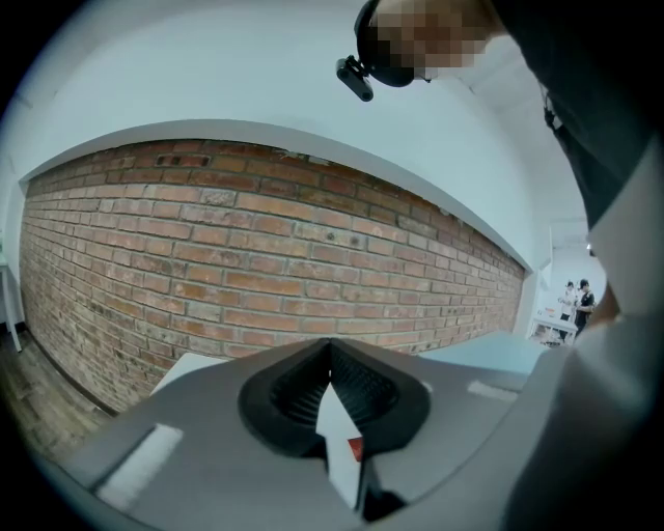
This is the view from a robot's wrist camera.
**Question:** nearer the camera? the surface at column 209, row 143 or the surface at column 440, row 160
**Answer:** surface at column 209, row 143

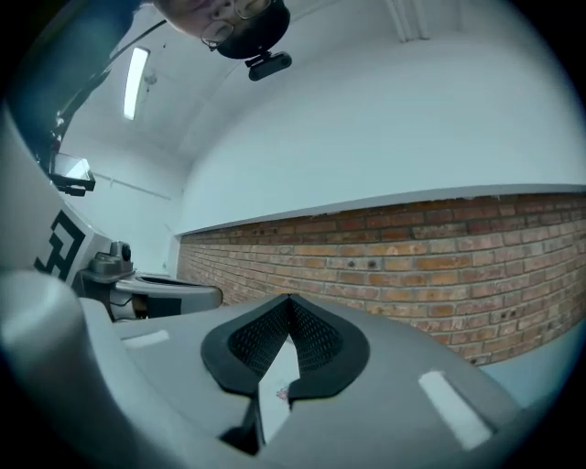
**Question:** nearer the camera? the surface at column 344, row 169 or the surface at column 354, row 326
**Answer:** surface at column 354, row 326

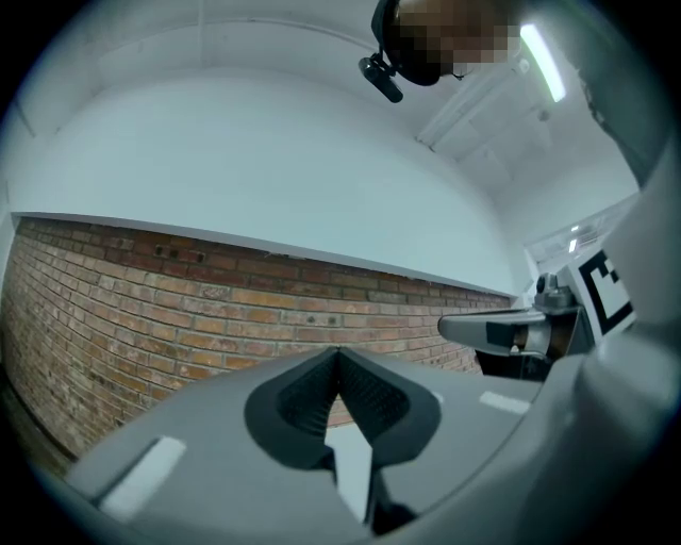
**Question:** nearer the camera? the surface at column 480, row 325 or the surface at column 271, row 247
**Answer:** surface at column 480, row 325

